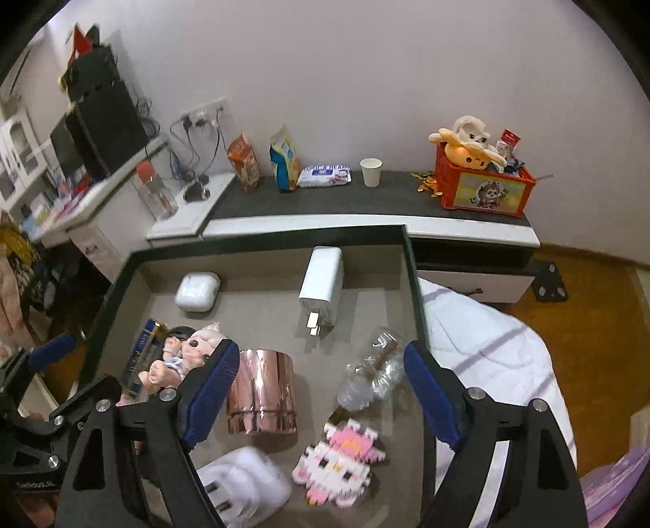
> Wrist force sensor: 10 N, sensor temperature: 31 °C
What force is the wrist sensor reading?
10 N
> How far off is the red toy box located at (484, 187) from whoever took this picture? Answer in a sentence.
The distance between the camera and the red toy box located at (484, 187) comes out to 62.4 cm.
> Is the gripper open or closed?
The gripper is open.
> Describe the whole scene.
A gray tray with a dark rim holds a mix of small items, including a white charger, a shiny pinkish metallic cylinder and a pixel-style cat figure. Behind it, a low dark-topped unit against a pale wall holds snack bags and a red box of toys. Black jaws with blue pads reach in from both sides, and a wooden floor shows on the right.
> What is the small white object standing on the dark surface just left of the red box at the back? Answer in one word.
Cup
